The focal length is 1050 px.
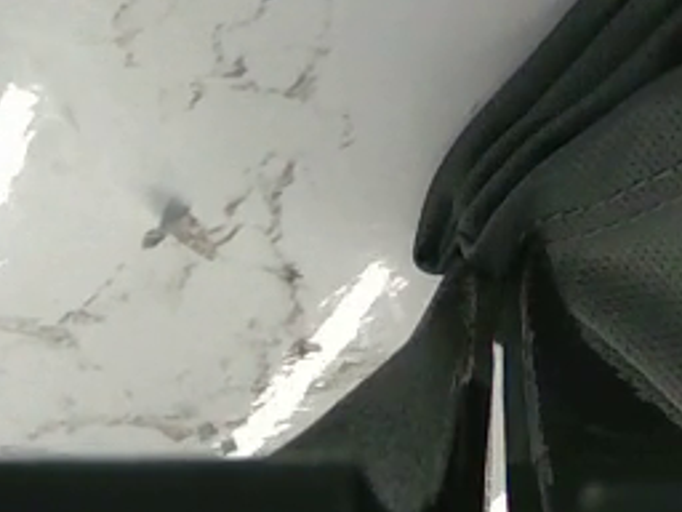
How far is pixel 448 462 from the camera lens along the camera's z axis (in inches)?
3.17

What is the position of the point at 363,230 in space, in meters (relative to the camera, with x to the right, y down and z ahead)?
(0.004, -0.004, 0.153)

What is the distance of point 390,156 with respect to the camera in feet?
0.469

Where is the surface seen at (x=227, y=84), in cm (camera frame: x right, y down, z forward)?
(-1.5, -2.3, 13.9)

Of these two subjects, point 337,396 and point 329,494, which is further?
point 337,396

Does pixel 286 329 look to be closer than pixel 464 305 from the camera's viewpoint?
No

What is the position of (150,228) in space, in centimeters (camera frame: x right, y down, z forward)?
(-2.7, -0.4, 15.9)

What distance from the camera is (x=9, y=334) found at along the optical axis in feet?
0.591

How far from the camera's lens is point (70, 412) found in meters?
0.192

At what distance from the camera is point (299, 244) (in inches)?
6.16

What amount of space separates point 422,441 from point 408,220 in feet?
0.221

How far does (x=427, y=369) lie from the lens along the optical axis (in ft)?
0.337

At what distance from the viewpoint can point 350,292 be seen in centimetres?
16.2

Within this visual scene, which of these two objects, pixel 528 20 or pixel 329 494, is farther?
pixel 528 20

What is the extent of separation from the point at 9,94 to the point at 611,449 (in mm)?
99

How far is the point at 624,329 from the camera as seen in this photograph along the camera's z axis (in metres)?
0.156

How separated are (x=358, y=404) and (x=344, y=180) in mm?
57

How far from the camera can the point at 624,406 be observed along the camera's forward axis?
9.1 cm

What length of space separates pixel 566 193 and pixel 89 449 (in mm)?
103

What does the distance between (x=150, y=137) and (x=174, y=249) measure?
21mm

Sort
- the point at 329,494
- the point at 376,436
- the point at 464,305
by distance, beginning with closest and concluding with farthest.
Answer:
the point at 329,494 < the point at 376,436 < the point at 464,305

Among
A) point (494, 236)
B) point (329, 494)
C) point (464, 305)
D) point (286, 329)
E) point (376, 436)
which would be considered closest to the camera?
point (329, 494)

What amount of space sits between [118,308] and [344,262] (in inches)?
1.51
